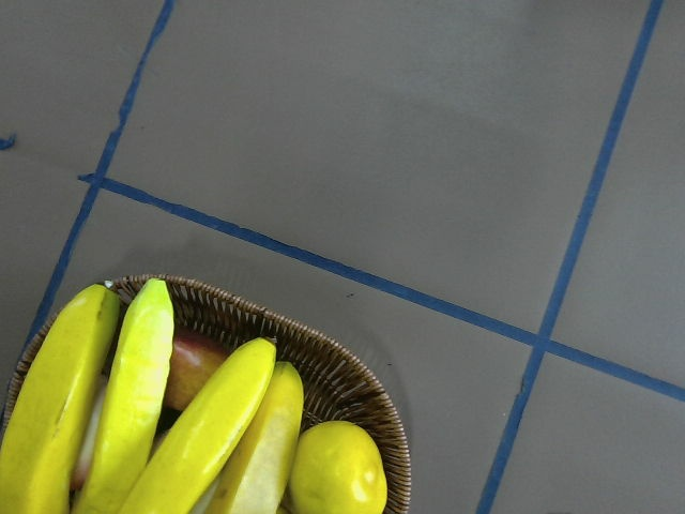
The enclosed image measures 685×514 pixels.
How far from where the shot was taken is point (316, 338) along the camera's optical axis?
0.37m

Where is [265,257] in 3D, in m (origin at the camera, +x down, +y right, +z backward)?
(0.002, -0.066, -0.420)

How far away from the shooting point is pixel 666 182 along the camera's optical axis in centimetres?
40.8

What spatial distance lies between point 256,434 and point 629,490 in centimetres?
30.0

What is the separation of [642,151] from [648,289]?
4.51 inches

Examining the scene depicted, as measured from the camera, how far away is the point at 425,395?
40.4cm

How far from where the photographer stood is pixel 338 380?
1.281ft

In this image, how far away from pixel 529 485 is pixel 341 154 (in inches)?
12.24

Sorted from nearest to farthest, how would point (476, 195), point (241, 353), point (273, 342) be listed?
point (241, 353) → point (273, 342) → point (476, 195)

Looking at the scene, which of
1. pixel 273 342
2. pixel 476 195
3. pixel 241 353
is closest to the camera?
pixel 241 353

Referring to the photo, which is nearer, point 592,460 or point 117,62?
point 592,460

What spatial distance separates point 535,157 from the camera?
0.41m

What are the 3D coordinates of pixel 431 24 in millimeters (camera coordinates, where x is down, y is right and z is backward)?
(-200, 76, -429)

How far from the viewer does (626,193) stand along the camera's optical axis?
1.341 ft

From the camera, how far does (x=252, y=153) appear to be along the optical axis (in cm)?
42.7

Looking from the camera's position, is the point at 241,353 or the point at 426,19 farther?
the point at 426,19

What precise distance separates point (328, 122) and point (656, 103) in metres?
0.28

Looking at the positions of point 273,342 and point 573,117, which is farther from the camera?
point 573,117

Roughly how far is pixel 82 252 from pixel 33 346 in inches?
3.47

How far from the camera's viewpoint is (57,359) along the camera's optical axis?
0.32 meters

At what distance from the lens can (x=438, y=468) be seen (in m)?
0.40

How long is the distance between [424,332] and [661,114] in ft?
0.89

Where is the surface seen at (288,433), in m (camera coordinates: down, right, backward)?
(0.126, -0.039, -0.351)
